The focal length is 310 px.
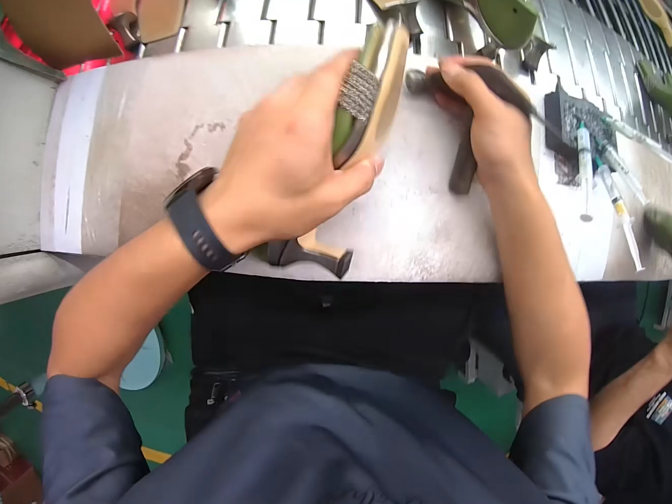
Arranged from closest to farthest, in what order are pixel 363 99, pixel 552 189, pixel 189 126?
pixel 363 99 → pixel 189 126 → pixel 552 189

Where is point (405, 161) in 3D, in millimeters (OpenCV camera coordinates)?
(71, -92, 306)

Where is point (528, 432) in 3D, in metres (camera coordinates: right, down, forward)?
(0.204, 0.192, 0.244)

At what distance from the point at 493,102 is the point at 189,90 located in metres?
0.301

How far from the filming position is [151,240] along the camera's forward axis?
19.0cm

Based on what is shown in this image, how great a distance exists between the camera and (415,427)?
0.899 ft

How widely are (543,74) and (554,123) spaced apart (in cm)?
15.0

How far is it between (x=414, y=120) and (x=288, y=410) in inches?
12.49

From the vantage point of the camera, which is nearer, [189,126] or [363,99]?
[363,99]

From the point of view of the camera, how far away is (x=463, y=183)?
291 mm

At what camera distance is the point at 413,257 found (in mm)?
317

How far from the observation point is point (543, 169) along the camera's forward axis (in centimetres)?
31.5

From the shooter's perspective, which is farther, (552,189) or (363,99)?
(552,189)

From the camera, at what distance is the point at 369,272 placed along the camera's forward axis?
32.1 centimetres

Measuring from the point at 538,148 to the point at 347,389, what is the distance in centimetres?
36.7

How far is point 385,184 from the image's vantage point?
0.308m

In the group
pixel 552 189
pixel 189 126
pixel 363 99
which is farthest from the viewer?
pixel 552 189

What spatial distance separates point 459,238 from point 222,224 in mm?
245

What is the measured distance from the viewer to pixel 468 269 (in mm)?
324

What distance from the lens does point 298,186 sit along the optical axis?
0.598 feet

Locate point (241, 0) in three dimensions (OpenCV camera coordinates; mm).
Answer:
(-129, -351, 318)

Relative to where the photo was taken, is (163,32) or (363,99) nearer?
(363,99)

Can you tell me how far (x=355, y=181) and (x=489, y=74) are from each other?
0.161 metres
